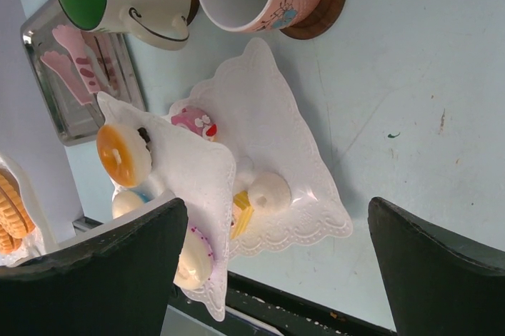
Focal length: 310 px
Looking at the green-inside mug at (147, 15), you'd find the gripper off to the right in this shot.
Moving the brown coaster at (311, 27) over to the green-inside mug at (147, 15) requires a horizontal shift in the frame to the left.
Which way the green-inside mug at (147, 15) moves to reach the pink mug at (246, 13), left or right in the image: right.
